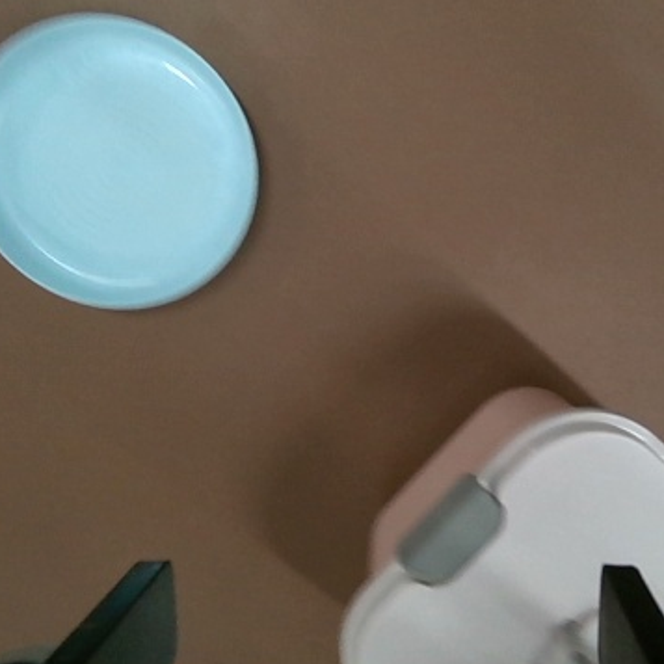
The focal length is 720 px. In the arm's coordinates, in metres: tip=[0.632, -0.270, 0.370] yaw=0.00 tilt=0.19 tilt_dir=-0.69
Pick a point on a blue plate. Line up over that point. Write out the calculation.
Blue plate: pixel (105, 147)
Going straight down, the gripper lands at: (340, 311)
Error right in the picture ≈ -0.150 m
Error up in the picture ≈ 0.119 m
Picture right, in the arm's axes = (cos(yaw), sin(yaw)) = (cos(0.00), sin(0.00)) = (1.000, 0.000)
Picture up, in the arm's axes = (-sin(yaw), cos(yaw)) = (0.000, 1.000)
Move = error right * picture right + error up * picture up = -0.150 * (1.000, 0.000) + 0.119 * (0.000, 1.000) = (-0.150, 0.119) m
Target = tip + move = (0.632, -0.270) + (-0.150, 0.119) = (0.482, -0.151) m
Length of the move = sqrt((-0.150)^2 + 0.119^2) = 0.191 m
Lined up before moving (within 0.02 m)? 0.191 >= 0.02, so no
